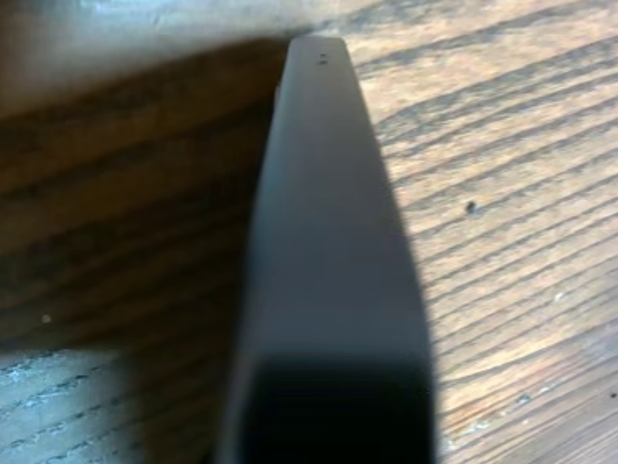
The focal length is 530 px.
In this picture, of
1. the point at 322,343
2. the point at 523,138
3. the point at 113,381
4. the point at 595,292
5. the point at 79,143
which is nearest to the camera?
the point at 322,343

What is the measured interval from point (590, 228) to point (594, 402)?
10.0cm

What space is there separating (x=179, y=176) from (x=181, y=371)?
3.9 cm

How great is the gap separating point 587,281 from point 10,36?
0.541 feet

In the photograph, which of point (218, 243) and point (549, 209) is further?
point (549, 209)

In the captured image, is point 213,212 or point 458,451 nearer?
point 213,212

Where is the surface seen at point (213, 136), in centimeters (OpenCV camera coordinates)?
(-1.5, -1.5, 8.1)

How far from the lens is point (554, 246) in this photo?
148 mm

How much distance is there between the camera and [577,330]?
18.0 cm

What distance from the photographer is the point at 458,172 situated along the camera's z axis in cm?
11.4

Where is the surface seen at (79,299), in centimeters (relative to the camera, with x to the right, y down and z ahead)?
(-3.6, 1.1, 8.2)

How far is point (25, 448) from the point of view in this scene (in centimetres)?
8.8

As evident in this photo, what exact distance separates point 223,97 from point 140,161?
0.02 meters

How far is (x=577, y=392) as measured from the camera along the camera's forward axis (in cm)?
20.4

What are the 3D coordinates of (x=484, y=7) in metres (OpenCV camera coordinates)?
(0.032, -0.041, 0.098)

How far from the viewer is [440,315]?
0.442ft

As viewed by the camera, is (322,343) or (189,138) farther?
(189,138)

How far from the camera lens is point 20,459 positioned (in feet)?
0.29

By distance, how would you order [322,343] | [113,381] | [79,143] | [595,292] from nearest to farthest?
1. [322,343]
2. [79,143]
3. [113,381]
4. [595,292]

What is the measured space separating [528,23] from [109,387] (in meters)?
0.10

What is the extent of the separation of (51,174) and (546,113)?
0.336 feet

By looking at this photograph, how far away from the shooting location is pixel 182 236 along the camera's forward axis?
86mm

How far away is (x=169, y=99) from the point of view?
7.5 cm
